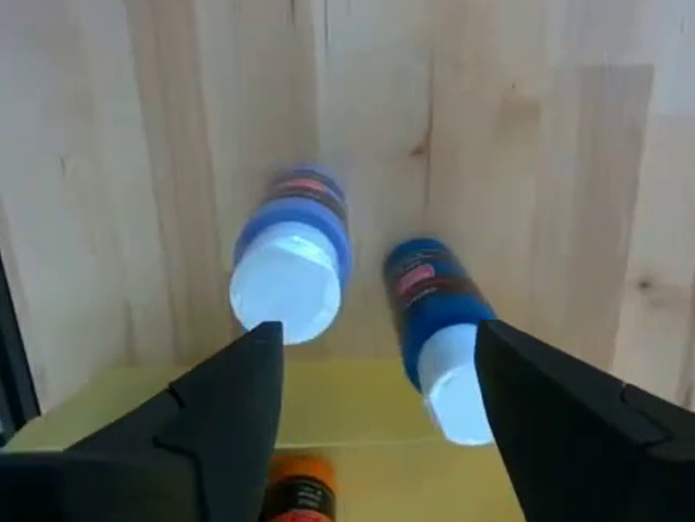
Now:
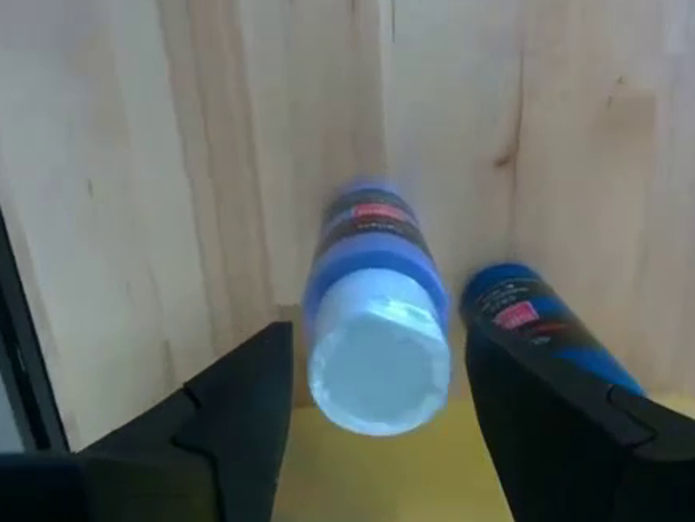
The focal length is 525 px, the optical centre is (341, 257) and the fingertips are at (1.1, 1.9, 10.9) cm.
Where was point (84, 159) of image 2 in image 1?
[58, 137]
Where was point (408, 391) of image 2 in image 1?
[306, 309]
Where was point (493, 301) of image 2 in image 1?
[404, 265]
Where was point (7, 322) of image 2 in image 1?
out of view
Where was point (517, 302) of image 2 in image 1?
[421, 265]
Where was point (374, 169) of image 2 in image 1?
[310, 154]
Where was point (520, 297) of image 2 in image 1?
[424, 261]
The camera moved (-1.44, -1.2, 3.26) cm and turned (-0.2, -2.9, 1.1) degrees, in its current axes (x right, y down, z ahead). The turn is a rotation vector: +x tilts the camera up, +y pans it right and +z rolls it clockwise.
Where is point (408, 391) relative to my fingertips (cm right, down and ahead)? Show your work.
Match in image 1: (306, 309)
Lens distortion: small
With the camera's turn undone = (306, 309) rotated by (0.2, 2.9, -1.1) degrees = (334, 307)
Parallax in y = 307 - 391 = -84 px
Pixels from centre = 307 - 257 = 50 px
Depth = (focal length · move down - pixels from centre · move ahead) / parallax = (525 · (-1.2) - 50 · 3.26) / (-84) = (-630 - 163) / (-84) = -793 / (-84) = 9.4 cm
Right of the camera = (x - centre x) · depth / focal length = (408 - 341) · 9.4 / 525 = 1.2 cm
Down from the camera = (y - centre y) · depth / focal length = (391 - 257) · 9.4 / 525 = 2.4 cm
Offset = (right, down, depth) - fingertips = (1.2, 2.4, 9.4) - (1.1, 1.9, 10.9) = (0.1, 0.5, -1.5) cm
Between the fingers? yes
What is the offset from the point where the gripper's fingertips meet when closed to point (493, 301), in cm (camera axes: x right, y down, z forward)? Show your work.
Match in image 1: (404, 265)
Lens distortion: small
With the camera's turn undone = (404, 265) rotated by (0.2, 2.9, -1.1) degrees = (431, 262)
Parallax in x = 431 - 493 = -62 px
Pixels from centre = 431 - 341 = 90 px
Depth = (focal length · move right - pixels from centre · move ahead) / parallax = (525 · (-1.44) - 90 · 3.26) / (-62) = (-756 - 293.4) / (-62) = -1049.4 / (-62) = 16.9 cm
Right of the camera = (x - centre x) · depth / focal length = (493 - 341) · 16.9 / 525 = 4.9 cm
Down from the camera = (y - centre y) · depth / focal length = (301 - 257) · 16.9 / 525 = 1.4 cm
Offset = (right, down, depth) - fingertips = (4.9, 1.4, 16.9) - (1.1, 1.9, 10.9) = (3.8, -0.5, 6.0) cm
Between the fingers? no
